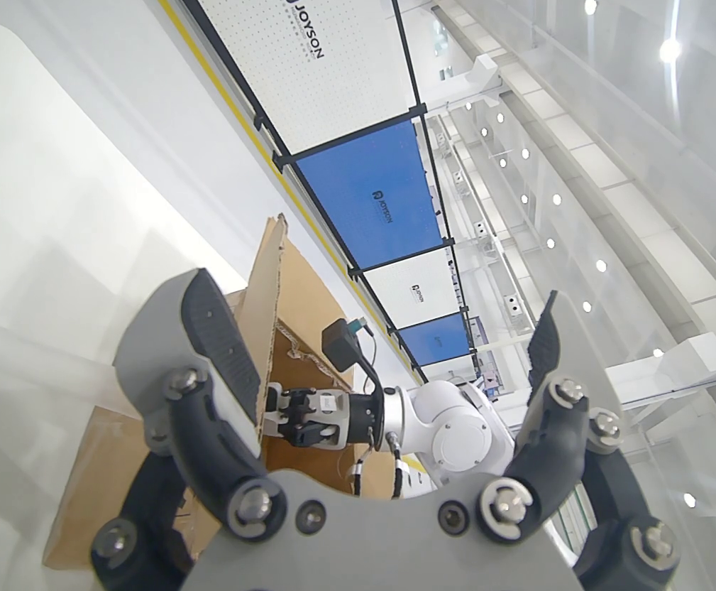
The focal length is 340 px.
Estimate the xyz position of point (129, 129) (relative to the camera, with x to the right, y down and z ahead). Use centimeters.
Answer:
(-86.7, -62.6, 127.3)

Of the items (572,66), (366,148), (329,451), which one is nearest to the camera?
(329,451)

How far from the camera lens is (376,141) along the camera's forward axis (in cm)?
245.8

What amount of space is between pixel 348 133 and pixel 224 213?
1.171 metres

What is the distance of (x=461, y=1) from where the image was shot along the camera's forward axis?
9883 mm

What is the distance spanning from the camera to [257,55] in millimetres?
1963

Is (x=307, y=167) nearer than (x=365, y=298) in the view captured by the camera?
Yes

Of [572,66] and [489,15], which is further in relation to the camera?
[489,15]

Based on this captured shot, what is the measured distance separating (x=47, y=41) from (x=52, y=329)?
1.262 meters

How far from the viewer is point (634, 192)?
6849mm

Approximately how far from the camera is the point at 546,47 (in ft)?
26.331

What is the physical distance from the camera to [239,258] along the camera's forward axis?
1.781 meters

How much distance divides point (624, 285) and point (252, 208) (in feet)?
27.599

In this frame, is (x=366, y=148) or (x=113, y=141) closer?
(x=113, y=141)

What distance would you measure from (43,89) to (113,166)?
0.104 metres

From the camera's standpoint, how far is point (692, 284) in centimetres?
583.3

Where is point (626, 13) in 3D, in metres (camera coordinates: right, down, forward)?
(5.489, -5.797, 5.827)

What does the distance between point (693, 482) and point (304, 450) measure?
32.351 ft

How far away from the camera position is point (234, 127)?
206.4 cm

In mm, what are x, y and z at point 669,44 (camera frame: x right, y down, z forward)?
(5831, -4726, 5255)

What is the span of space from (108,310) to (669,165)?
912.3 centimetres

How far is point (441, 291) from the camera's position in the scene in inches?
156.38

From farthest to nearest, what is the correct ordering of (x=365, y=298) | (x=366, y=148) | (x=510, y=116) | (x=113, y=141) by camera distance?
(x=510, y=116)
(x=365, y=298)
(x=366, y=148)
(x=113, y=141)
